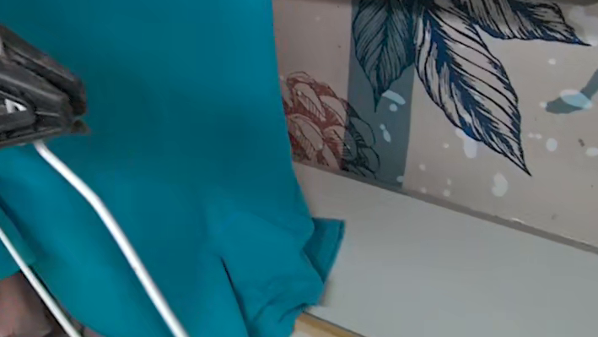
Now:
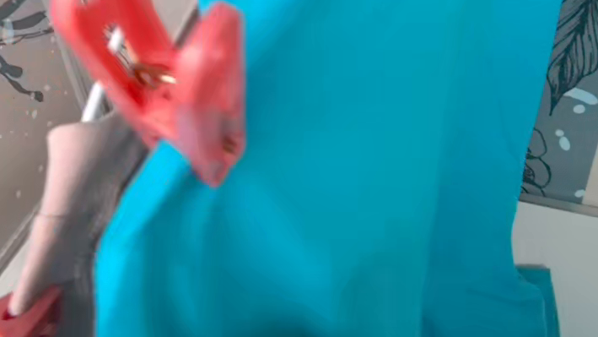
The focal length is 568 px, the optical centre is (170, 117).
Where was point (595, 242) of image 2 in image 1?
[398, 212]
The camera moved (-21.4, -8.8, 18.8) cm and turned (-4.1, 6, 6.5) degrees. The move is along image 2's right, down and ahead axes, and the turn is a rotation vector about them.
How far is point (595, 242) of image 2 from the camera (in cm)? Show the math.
In image 1: (398, 212)
Lens distortion: small, but non-square pixels can throw off triangulation
Depth ≈ 56.8 cm
